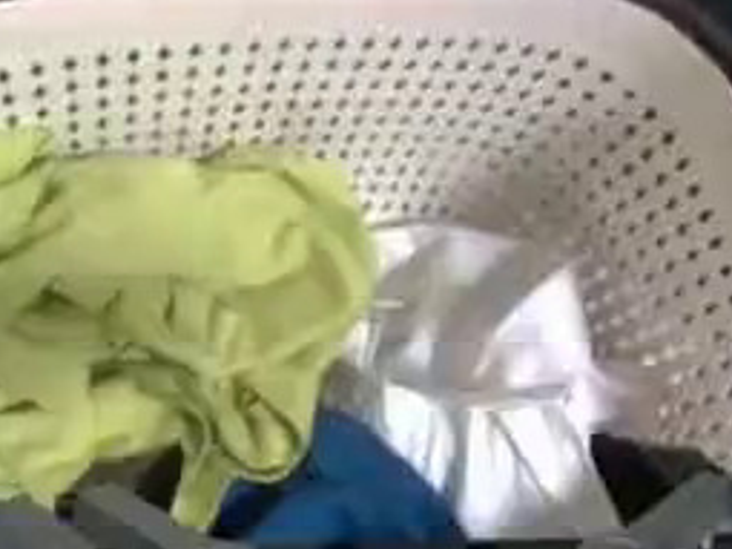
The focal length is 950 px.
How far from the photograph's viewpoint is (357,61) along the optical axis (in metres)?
0.413

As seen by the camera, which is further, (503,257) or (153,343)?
(503,257)

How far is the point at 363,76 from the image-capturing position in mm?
420

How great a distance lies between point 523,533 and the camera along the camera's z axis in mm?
447

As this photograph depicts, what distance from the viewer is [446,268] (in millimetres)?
515

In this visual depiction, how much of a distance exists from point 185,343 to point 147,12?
0.455 ft

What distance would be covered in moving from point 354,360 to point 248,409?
0.071 m

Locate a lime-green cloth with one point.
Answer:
(124,320)

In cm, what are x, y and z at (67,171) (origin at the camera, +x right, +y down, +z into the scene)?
(-12.4, -4.3, 39.2)

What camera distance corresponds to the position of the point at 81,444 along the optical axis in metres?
0.398

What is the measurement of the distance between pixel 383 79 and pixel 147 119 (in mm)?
106

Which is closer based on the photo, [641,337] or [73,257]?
[73,257]

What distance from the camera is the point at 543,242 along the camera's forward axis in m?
0.506

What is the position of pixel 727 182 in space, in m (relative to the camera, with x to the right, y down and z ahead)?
(0.155, -0.040, 0.407)

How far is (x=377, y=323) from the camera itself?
506 mm

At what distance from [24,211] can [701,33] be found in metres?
0.289

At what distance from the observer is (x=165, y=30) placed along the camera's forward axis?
362mm

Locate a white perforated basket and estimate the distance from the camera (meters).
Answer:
(299,15), 0.374 meters
